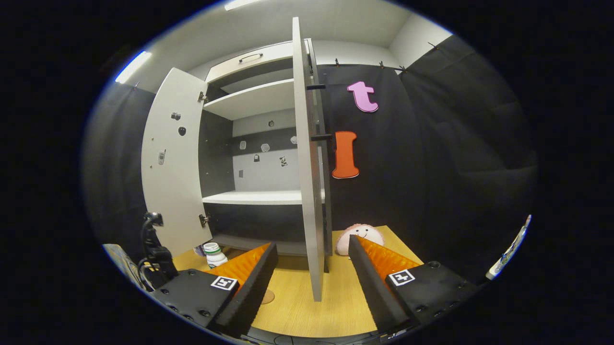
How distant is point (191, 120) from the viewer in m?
0.447

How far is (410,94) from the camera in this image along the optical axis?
2.653 ft

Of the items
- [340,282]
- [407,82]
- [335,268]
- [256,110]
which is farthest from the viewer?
[407,82]

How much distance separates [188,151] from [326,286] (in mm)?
763

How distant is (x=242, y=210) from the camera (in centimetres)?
82.2

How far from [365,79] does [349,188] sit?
905mm

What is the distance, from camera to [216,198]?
554 mm

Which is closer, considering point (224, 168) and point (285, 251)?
point (285, 251)

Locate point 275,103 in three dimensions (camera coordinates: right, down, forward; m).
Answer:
(-0.156, -0.384, 0.629)

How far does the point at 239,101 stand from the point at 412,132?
103.5cm

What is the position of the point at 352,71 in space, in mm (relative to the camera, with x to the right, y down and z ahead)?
(332, -902, 873)

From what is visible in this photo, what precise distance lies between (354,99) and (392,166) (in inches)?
21.75

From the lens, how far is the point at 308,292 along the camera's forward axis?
0.376 meters

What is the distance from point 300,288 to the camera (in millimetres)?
396

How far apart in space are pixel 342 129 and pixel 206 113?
2.487ft

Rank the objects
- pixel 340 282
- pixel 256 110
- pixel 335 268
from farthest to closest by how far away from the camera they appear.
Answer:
pixel 256 110 → pixel 335 268 → pixel 340 282

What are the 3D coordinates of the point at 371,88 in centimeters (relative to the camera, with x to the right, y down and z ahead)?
(44.5, -69.8, 84.8)

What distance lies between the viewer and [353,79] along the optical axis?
2.858 feet

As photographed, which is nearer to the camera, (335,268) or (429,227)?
(335,268)

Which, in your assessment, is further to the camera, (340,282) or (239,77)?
(239,77)

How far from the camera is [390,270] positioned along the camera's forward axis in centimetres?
7.3

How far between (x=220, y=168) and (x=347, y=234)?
0.707m

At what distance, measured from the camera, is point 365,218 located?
911 mm
